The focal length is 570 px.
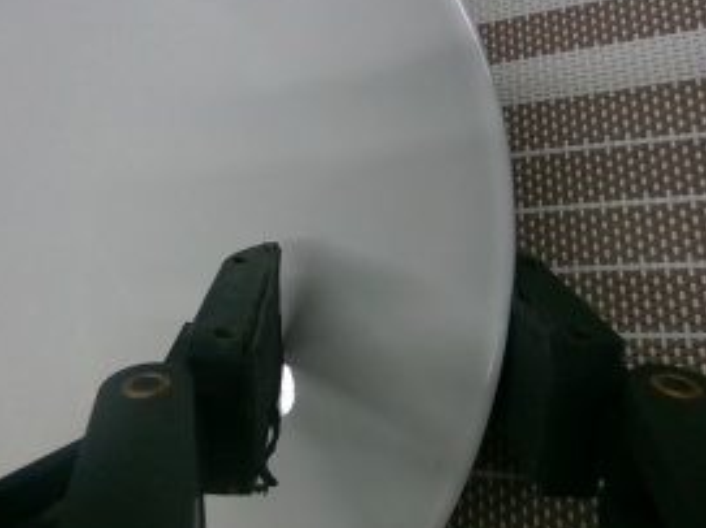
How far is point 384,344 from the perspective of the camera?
0.091m

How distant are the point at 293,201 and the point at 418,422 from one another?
45 millimetres

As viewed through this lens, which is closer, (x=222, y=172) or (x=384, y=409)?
(x=384, y=409)

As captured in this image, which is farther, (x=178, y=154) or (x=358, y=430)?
(x=178, y=154)

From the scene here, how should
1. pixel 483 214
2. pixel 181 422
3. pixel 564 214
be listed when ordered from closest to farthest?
1. pixel 181 422
2. pixel 483 214
3. pixel 564 214

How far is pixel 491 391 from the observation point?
0.272 ft

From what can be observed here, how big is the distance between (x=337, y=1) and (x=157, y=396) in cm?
7.9

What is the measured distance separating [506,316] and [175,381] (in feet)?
0.153

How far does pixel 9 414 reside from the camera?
130 mm

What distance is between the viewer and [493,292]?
0.084m

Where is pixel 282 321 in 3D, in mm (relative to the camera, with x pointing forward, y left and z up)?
(98, 12, -10)

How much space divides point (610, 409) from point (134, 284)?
9.5 centimetres

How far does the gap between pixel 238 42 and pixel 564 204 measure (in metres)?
0.076

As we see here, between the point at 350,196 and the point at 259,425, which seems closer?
the point at 259,425

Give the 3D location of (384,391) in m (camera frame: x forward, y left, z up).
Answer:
(0.090, -0.005, -0.020)

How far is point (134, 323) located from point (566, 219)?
0.297 feet

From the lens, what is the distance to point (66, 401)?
0.405 ft

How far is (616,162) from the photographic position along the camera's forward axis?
0.112 meters

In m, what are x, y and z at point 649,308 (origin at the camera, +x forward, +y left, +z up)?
(0.103, -0.053, -0.008)

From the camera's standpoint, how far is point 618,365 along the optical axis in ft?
0.229

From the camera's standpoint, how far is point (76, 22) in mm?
146

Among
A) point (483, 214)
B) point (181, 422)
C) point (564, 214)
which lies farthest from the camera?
point (564, 214)

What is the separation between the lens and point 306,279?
0.098 m
